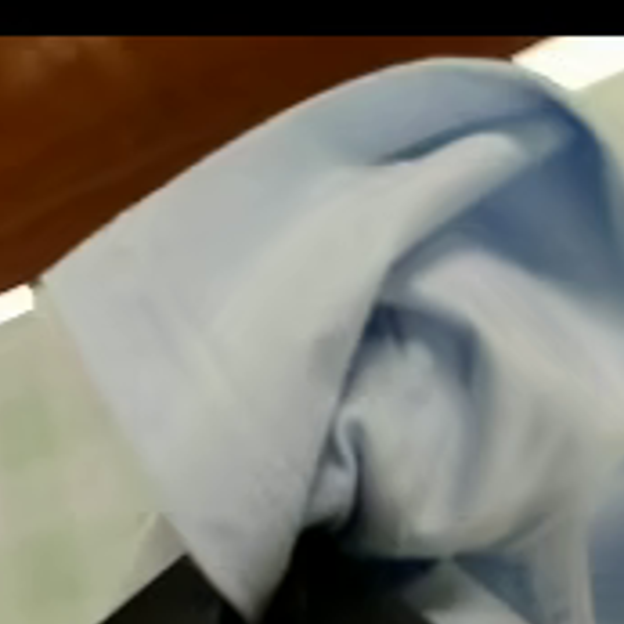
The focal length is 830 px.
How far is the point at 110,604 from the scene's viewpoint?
1.340 ft

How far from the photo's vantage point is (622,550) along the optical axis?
0.315 metres

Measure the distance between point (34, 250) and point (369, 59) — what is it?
22.3 centimetres

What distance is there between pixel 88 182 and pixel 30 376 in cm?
12.0

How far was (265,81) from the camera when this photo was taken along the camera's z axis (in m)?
0.465

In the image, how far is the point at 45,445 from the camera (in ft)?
1.453

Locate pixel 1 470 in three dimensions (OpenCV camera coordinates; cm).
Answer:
(-17.4, 8.9, 44.9)

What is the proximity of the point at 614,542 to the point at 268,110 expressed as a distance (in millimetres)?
284

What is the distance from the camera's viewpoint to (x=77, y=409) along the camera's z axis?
0.442m

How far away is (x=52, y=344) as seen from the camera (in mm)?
460

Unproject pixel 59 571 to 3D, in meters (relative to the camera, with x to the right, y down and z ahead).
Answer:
(-0.134, 0.138, 0.423)

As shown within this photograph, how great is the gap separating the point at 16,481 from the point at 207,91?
0.794 ft

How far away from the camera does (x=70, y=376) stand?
44.9 cm

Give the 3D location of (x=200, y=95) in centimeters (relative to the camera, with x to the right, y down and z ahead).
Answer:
(-6.3, -12.0, 47.1)

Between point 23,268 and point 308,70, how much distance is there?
8.08 inches

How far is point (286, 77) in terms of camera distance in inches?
18.22

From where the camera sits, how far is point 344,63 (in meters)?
0.454

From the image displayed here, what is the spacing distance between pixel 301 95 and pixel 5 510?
280 millimetres
